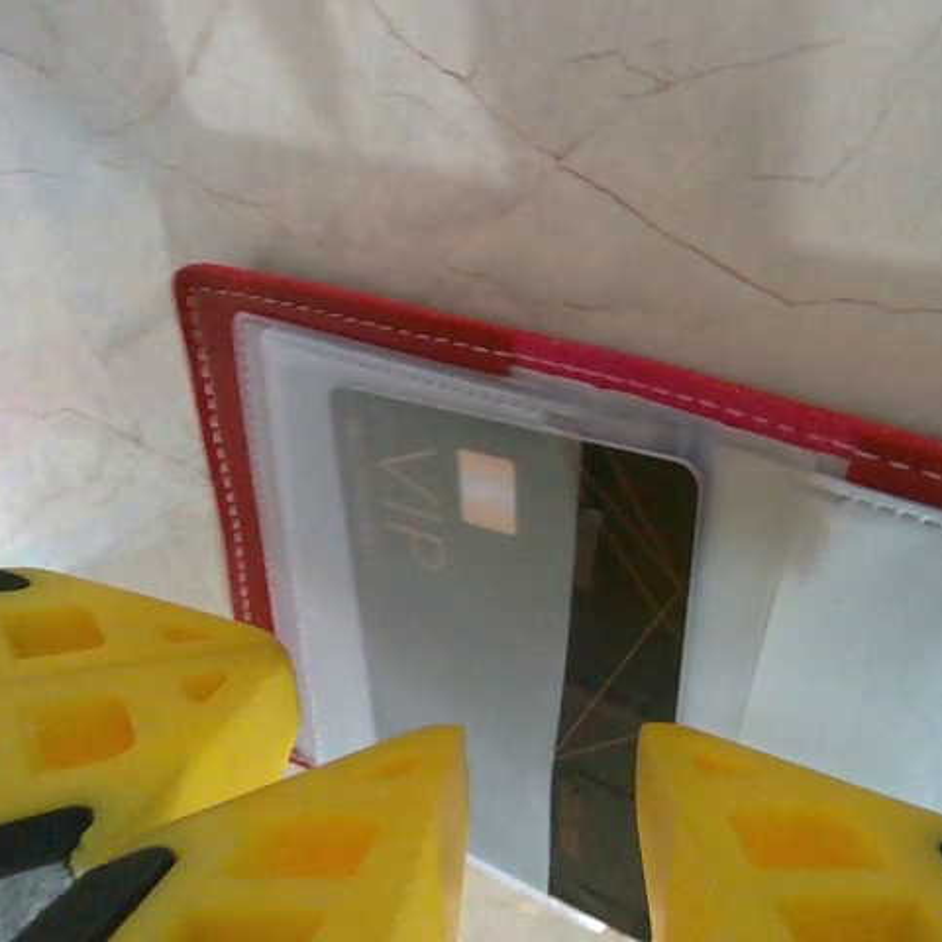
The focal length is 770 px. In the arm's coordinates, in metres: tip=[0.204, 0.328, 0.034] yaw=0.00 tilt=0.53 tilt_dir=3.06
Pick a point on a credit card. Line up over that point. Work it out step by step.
Credit card: pixel (450, 589)
Where the gripper would land: (612, 685)
Gap right in the image ≈ -0.028 m
Gap up in the image ≈ 0.006 m
Image right, in the arm's axes = (cos(yaw), sin(yaw)) = (cos(0.00), sin(0.00)) = (1.000, 0.000)
Image up, in the arm's axes = (-sin(yaw), cos(yaw)) = (0.000, 1.000)
Move = gap right × image right + gap up × image up = -0.028 × (1.000, 0.000) + 0.006 × (0.000, 1.000) = (-0.028, 0.006) m
New position = tip + move = (0.204, 0.328) + (-0.028, 0.006) = (0.176, 0.334) m
Length of the move = √((-0.028)² + 0.006²) = 0.029 m
Already lined up (within 0.02 m)? 0.029 ≥ 0.02, so no
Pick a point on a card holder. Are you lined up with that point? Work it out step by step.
Card holder: pixel (214, 452)
Where the gripper would land: (612, 685)
Gap right in the image ≈ -0.077 m
Gap up in the image ≈ 0.020 m
Image right, in the arm's axes = (cos(yaw), sin(yaw)) = (cos(0.00), sin(0.00)) = (1.000, 0.000)
Image up, in the arm's axes = (-sin(yaw), cos(yaw)) = (0.000, 1.000)
Move = gap right × image right + gap up × image up = -0.077 × (1.000, 0.000) + 0.020 × (0.000, 1.000) = (-0.077, 0.020) m
New position = tip + move = (0.204, 0.328) + (-0.077, 0.020) = (0.127, 0.348) m
Length of the move = √((-0.077)² + 0.020²) = 0.080 m
Lined up (within 0.02 m)? 0.080 ≥ 0.02, so no
